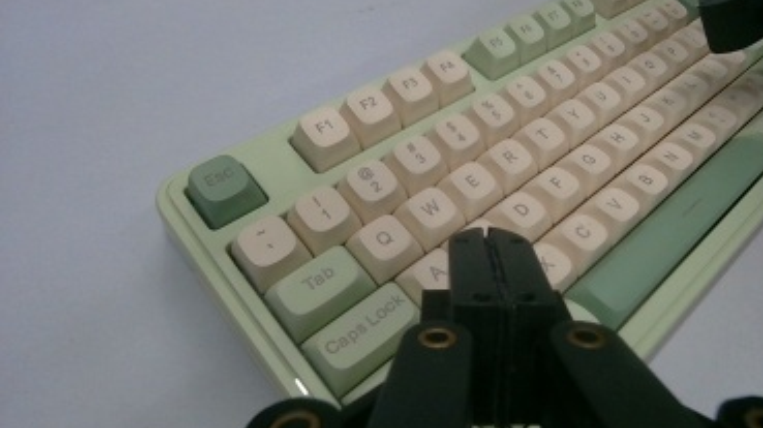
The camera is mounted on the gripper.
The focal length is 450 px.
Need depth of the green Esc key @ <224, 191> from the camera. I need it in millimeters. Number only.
135

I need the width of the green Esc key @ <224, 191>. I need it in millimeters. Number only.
20

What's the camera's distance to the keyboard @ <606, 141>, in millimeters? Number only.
172

